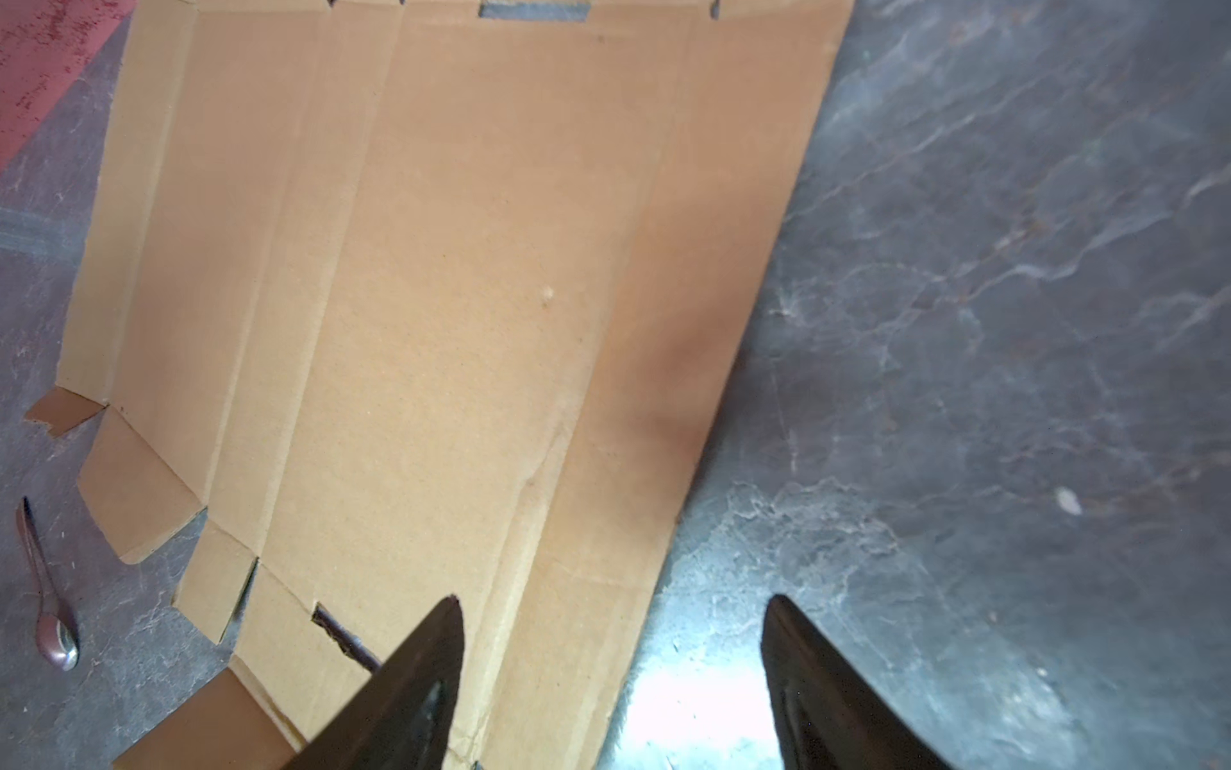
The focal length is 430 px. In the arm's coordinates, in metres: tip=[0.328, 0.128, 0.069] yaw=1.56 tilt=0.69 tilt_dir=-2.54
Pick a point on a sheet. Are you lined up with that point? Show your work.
Sheet: pixel (465, 299)
Where the gripper would land if lowered straight down: (680, 553)
Offset right in the image ≈ -0.091 m
Offset up in the image ≈ 0.088 m
Image right, in the arm's axes = (cos(yaw), sin(yaw)) = (cos(1.56), sin(1.56)) = (0.011, 1.000)
Image up, in the arm's axes = (-sin(yaw), cos(yaw)) = (-1.000, 0.011)
Move = offset right × image right + offset up × image up = -0.091 × (0.011, 1.000) + 0.088 × (-1.000, 0.011) = (-0.089, -0.090) m
Goal = tip + move = (0.328, 0.128) + (-0.089, -0.090) = (0.239, 0.038) m
Distance to move = √((-0.089)² + (-0.090)²) = 0.127 m
Lined up (within 0.02 m)? 0.127 ≥ 0.02, so no
